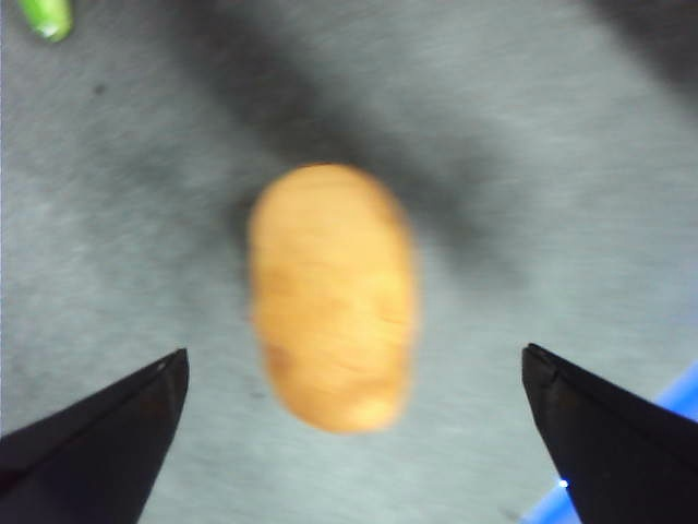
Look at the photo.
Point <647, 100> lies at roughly 7.8 in from the camera.
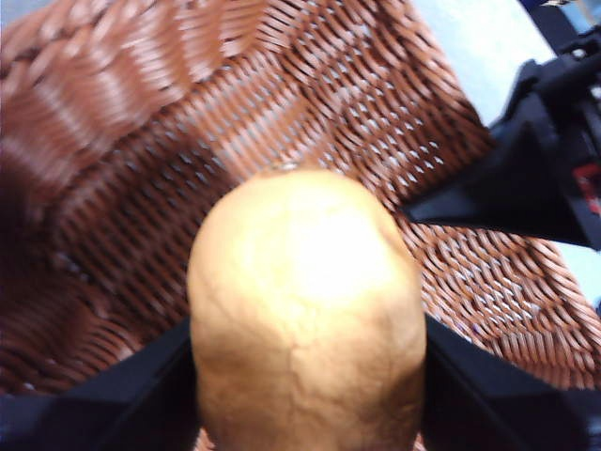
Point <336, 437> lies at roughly 3.6 in from the camera.
